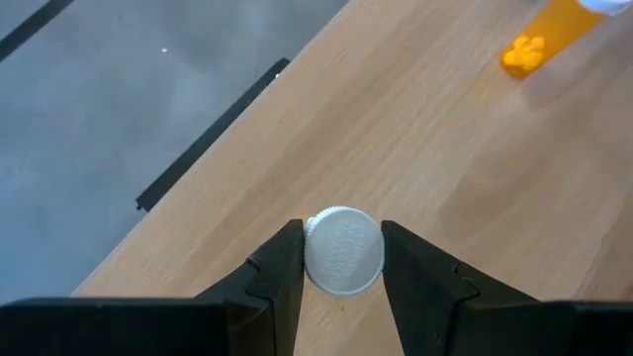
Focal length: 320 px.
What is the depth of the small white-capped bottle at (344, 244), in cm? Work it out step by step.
Actual size ~ 2.5 cm
Endpoints: (344, 207), (344, 296)
Apparent size = 296 - 207 = 89 px
Depth = focal length * actual size / apparent size = 320 * 2.5 / 89 = 9.0 cm
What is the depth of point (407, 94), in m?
0.184
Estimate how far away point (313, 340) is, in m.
0.153
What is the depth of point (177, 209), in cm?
16.4
